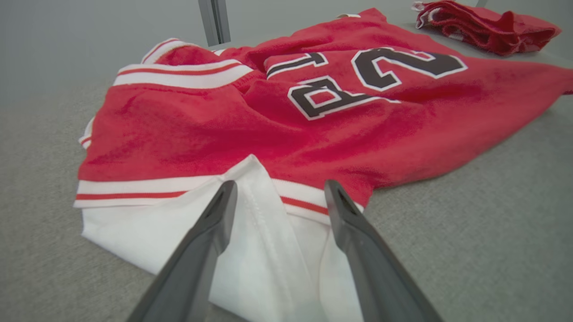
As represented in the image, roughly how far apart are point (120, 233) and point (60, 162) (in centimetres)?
9.5

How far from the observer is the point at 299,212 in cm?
12.0

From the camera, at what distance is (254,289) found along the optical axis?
0.100 m

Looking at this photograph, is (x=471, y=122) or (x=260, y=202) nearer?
(x=260, y=202)

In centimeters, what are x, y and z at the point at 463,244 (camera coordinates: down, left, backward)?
(4.3, -10.4, -12.6)

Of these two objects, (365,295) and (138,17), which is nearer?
(365,295)

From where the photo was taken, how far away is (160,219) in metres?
0.118

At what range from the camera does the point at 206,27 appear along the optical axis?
0.532 m

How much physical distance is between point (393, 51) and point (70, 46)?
593 mm

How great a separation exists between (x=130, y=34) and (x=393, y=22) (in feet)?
1.720

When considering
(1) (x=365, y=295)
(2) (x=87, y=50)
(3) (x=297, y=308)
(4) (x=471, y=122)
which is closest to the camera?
(1) (x=365, y=295)

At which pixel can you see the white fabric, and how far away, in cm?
(250, 250), 10.8 cm

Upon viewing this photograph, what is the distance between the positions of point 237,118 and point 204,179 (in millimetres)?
42

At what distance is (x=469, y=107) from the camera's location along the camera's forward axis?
0.559ft

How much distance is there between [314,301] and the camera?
0.100 meters

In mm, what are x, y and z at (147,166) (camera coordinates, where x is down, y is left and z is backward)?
(-3, 86, -134)

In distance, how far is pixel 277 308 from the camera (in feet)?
0.315

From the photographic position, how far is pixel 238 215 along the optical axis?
0.381 feet
